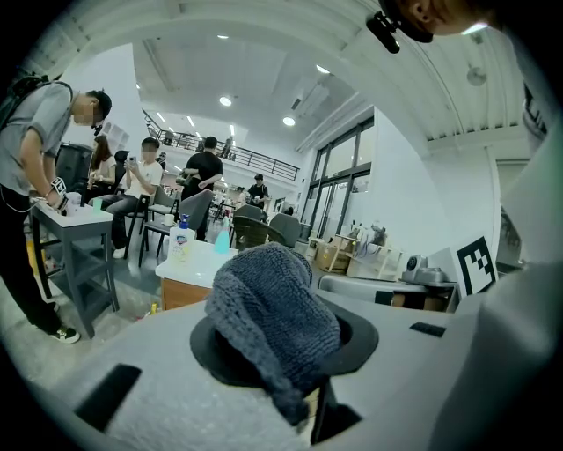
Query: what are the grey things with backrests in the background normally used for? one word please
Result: sitting
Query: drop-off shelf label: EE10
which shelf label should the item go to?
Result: EE10
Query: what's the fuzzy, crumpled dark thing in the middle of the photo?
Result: a towel or cloth
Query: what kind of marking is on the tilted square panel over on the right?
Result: a black and white blocky marker pattern
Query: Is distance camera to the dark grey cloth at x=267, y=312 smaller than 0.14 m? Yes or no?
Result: Yes
